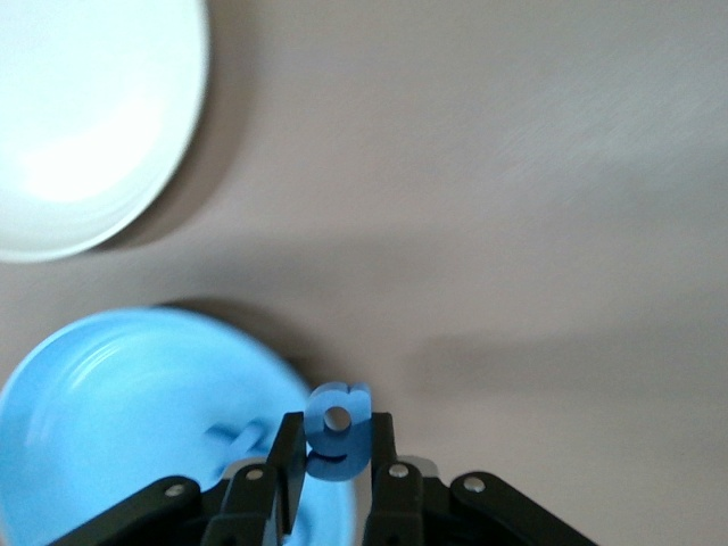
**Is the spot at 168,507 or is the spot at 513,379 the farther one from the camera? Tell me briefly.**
The spot at 513,379 is farther.

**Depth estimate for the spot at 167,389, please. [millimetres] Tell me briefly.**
I'd estimate 250 millimeters.

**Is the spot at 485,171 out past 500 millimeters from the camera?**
no

